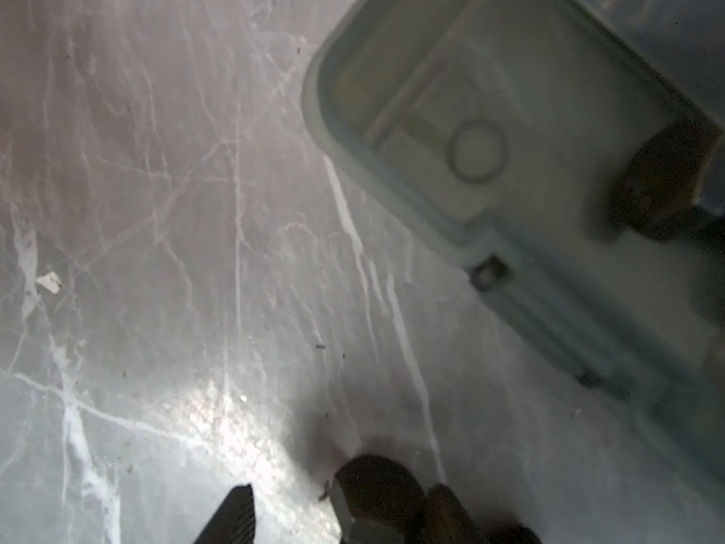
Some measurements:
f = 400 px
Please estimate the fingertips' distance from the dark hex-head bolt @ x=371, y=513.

about 0.3 in

